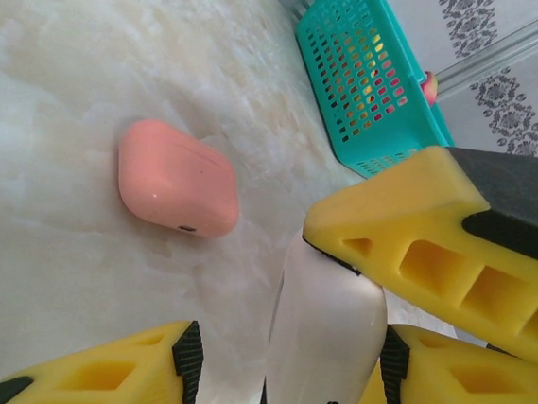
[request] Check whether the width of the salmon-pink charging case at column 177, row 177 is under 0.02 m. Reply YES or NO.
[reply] NO
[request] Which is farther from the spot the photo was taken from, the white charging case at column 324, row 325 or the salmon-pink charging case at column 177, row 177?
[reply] The farther one is the salmon-pink charging case.
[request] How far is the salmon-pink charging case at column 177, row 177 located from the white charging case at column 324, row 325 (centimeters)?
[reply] Around 9.6 cm, point to point.
